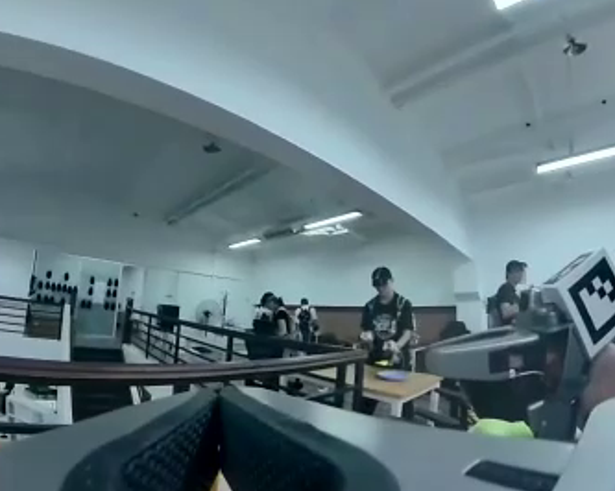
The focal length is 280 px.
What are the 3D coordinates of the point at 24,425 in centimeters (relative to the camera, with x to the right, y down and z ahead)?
(-82.3, 58.9, 47.0)

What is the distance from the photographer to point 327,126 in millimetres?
1838

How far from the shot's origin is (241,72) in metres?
1.313

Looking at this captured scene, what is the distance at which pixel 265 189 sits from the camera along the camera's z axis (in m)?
4.867

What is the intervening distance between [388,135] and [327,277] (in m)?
3.678

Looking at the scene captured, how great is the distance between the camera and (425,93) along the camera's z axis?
2.675 metres

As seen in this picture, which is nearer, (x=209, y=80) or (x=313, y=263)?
(x=209, y=80)

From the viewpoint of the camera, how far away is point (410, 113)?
3121 millimetres

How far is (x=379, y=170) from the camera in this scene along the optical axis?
229.8cm

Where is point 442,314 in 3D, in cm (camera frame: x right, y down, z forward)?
(231.6, 112.9, 477.3)

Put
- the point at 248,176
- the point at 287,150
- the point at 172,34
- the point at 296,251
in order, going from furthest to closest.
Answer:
the point at 296,251
the point at 248,176
the point at 287,150
the point at 172,34

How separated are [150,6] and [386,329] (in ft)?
9.962

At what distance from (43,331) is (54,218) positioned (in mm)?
2479

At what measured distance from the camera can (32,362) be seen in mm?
530

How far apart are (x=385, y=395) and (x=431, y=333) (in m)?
3.493

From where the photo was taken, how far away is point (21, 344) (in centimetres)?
321.3

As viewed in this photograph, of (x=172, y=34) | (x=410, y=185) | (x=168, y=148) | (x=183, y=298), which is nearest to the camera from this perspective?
(x=172, y=34)

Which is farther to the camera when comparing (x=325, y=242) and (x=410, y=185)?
(x=325, y=242)

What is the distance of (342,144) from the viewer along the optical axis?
1923 mm

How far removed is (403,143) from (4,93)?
14.586 feet

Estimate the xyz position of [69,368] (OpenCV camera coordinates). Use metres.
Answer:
(-0.716, 0.402, 0.611)

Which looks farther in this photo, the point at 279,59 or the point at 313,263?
the point at 313,263

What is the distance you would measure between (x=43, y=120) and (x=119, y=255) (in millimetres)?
3333
